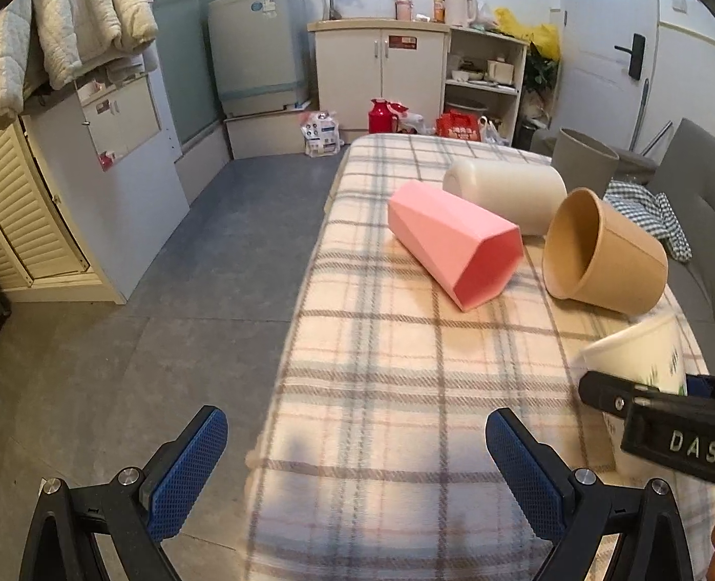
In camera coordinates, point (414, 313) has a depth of 21.1 cm.
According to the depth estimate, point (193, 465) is 7.4 cm from the camera.
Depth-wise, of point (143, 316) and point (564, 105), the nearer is point (143, 316).
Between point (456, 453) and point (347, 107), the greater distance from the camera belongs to point (347, 107).
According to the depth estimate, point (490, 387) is 17.1 cm from the camera.
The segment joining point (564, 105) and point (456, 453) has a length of 222.1 cm.
